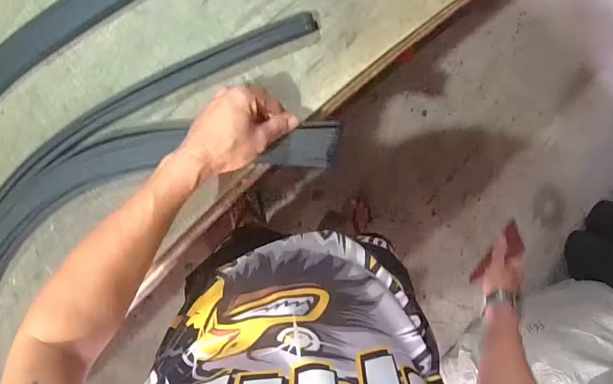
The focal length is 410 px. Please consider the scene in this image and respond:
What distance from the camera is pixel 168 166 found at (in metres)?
0.367

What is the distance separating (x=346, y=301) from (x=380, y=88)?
107.4cm

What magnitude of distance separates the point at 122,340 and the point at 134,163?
1067 mm

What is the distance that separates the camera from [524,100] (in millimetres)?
1295

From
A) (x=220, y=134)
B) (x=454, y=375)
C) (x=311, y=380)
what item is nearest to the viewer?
(x=311, y=380)

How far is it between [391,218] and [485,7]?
0.846 m

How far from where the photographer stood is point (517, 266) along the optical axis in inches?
23.05

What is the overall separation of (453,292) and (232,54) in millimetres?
1201

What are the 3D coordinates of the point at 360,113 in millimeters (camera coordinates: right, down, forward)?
(173, -255, 1294)

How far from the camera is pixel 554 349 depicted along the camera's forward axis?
0.869 metres

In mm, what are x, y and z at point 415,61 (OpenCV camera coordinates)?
(364, -446, 1289)

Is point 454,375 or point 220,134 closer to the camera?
point 220,134

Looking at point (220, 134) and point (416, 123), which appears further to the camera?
point (416, 123)

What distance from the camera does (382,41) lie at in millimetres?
481

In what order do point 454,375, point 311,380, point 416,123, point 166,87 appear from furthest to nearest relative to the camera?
point 416,123, point 454,375, point 166,87, point 311,380

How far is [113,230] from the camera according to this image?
1.088 feet

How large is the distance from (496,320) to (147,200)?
0.481 m

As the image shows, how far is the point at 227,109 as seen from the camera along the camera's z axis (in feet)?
1.285

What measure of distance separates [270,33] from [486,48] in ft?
3.654

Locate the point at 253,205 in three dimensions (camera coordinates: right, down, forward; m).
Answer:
(-0.172, 0.042, 1.331)

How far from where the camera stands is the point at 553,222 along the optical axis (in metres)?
1.313

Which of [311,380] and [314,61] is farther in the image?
[314,61]

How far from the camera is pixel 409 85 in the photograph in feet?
4.250
